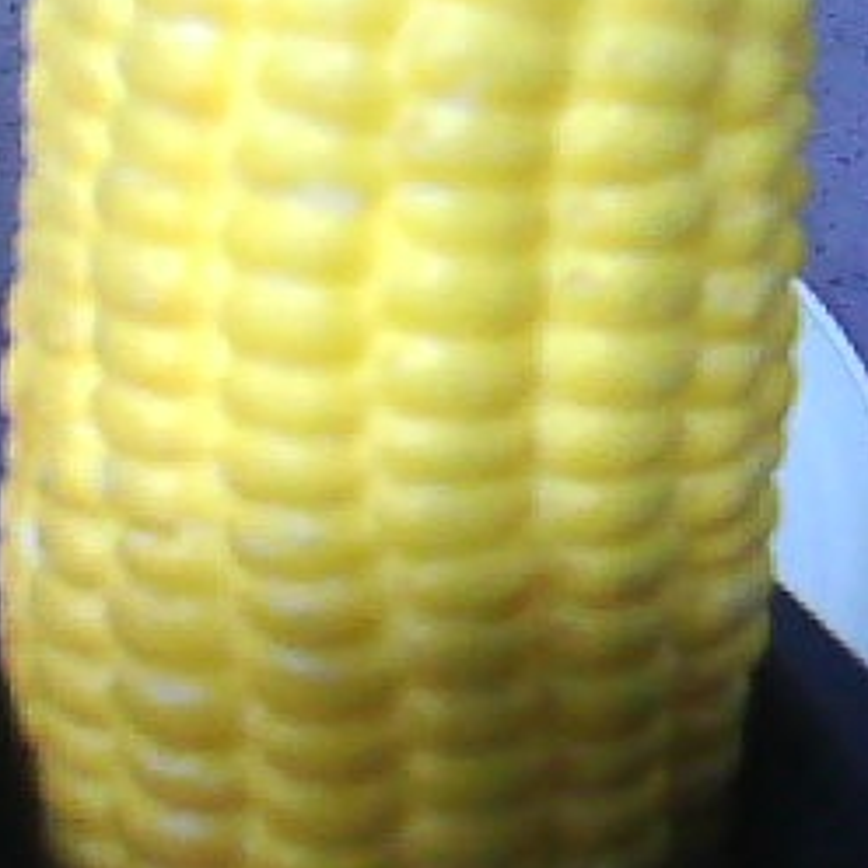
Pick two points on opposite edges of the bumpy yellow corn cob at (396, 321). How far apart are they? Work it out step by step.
Real size ≈ 4.2 cm
Endpoints: (12, 303), (788, 341)
Size in the image = √((788 - 12)² + (341 - 303)²) = 777 px
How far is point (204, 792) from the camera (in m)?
0.089
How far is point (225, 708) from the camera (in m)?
0.088
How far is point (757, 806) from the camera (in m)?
0.086
